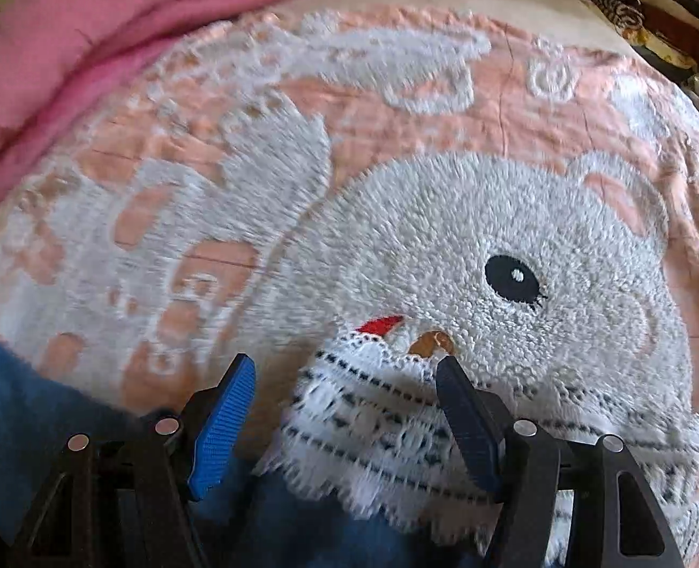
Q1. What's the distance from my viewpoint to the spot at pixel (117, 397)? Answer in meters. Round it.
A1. 0.14

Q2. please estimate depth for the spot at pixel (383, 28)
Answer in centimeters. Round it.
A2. 31

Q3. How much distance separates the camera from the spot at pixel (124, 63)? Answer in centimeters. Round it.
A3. 37

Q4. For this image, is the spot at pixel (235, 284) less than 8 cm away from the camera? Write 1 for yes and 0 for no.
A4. 0

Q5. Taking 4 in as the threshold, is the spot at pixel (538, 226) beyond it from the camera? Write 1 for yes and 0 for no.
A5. 1

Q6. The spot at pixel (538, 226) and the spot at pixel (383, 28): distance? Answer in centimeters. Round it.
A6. 32

